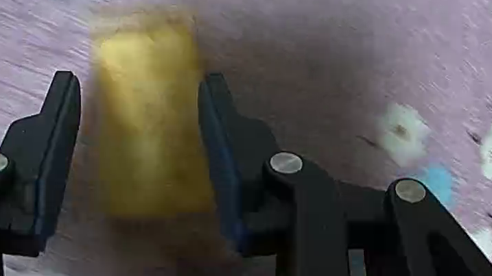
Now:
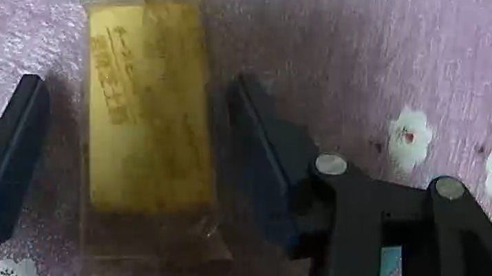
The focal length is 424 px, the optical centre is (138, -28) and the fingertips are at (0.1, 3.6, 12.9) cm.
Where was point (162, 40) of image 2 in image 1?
[161, 63]
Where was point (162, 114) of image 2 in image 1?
[166, 131]
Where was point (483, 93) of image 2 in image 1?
[473, 83]
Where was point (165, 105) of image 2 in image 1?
[168, 122]
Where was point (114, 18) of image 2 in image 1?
[117, 46]
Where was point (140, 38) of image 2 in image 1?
[142, 63]
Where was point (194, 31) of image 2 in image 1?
[190, 52]
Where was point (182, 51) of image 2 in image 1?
[180, 71]
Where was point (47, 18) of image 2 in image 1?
[56, 51]
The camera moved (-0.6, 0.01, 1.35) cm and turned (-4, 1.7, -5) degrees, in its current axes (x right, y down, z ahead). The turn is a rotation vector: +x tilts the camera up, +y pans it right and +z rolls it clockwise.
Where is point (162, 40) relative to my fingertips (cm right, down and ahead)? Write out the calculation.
Match in image 1: (161, 63)
Lens distortion: small
Corrected for the turn = (161, 63) rotated by (4, -1.7, 5) degrees = (142, 33)
Parallax in x = 142 - 162 = -20 px
Pixels from centre = 142 - 138 = 4 px
Depth = (focal length · move right - pixels from centre · move ahead) / parallax = (424 · (-0.6) - 4 · 1.35) / (-20) = (-254.4 - 5.4) / (-20) = -259.8 / (-20) = 13.0 cm
Right of the camera = (x - centre x) · depth / focal length = (162 - 138) · 13.0 / 424 = 0.7 cm
Down from the camera = (y - centre y) · depth / focal length = (40 - (-28)) · 13.0 / 424 = 2.1 cm
Offset = (right, down, depth) - fingertips = (0.7, 2.1, 13.0) - (0.1, 3.6, 12.9) = (0.6, -1.5, 0.1) cm
Between the fingers? maybe
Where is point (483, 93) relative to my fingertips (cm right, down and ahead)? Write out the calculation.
Match in image 1: (473, 83)
Lens distortion: too large to triangulate
Depth by eye ≈ 11.0 cm
Right of the camera ≈ 12.4 cm
Down from the camera ≈ 4.4 cm
Offset = (right, down, depth) - fingertips = (12.4, 4.4, 11.0) - (0.1, 3.6, 12.9) = (12.3, 0.8, -1.9) cm
Between the fingers? no
